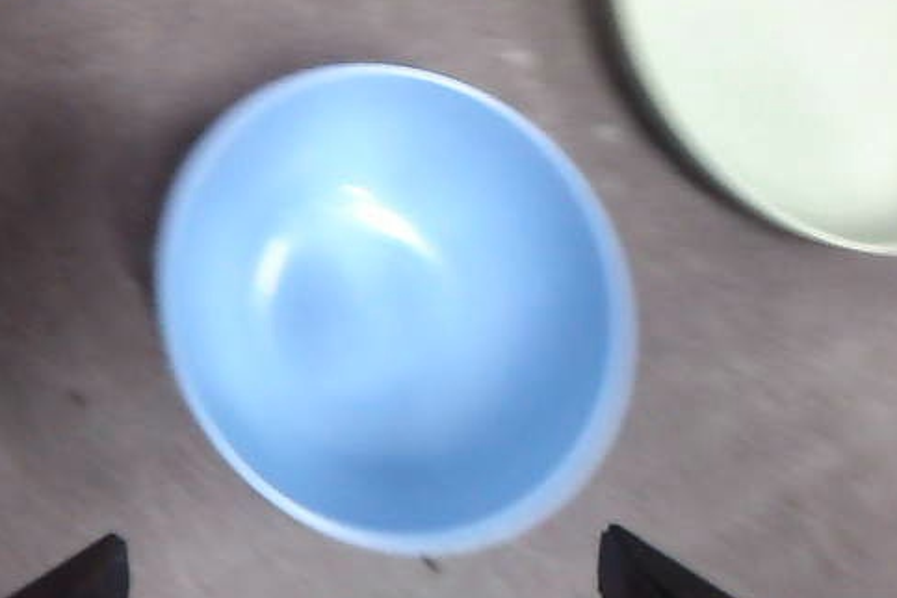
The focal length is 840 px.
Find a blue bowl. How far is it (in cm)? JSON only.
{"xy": [392, 303], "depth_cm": 28.5}
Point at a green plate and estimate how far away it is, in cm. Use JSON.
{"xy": [801, 56], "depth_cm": 35.4}
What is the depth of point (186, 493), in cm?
26.6
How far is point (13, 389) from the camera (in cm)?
25.8
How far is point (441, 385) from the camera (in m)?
0.28
